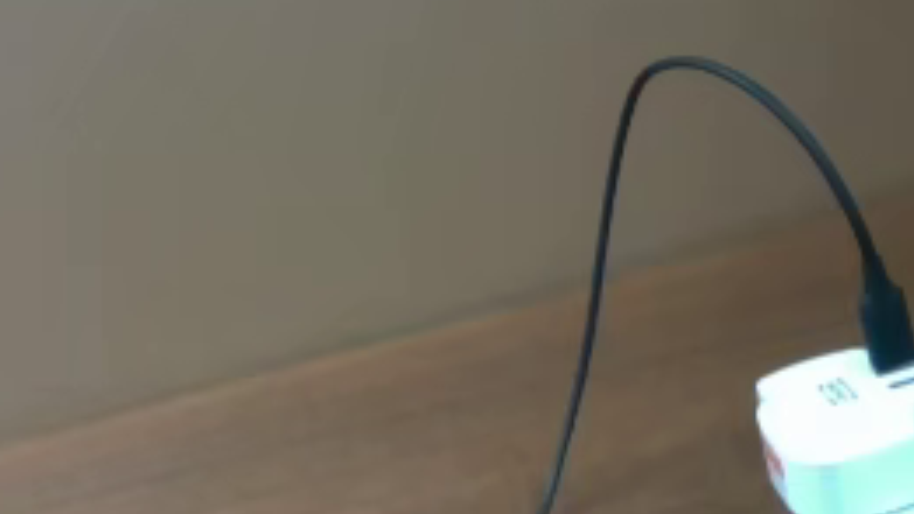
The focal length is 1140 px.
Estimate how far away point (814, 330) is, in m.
0.503
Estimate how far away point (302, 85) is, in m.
0.579
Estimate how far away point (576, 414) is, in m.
0.502
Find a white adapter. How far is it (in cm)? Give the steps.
Location: (870, 421)
Endpoints: (862, 352), (901, 508)
Apparent size = √((901 − 862)² + (508 − 352)²) = 161 px
Actual size ≈ 5.1 cm
Depth = focal length × actual size ÷ apparent size = 1140 × 5.1 ÷ 161 = 36.1 cm
